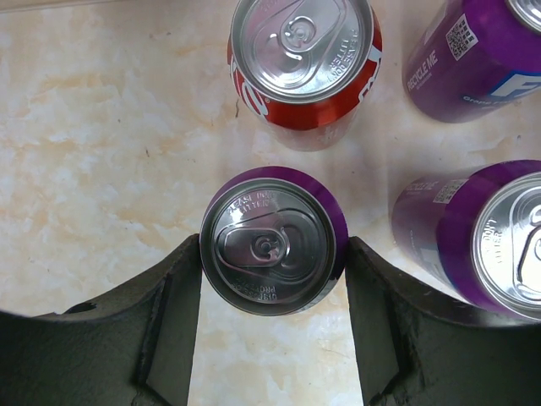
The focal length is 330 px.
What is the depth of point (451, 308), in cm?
7.3
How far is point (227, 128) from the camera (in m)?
0.25
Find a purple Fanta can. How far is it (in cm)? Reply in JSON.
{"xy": [474, 63], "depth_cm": 14.2}
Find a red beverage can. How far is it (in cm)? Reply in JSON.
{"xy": [305, 58], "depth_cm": 12.5}
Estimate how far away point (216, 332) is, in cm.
25.2
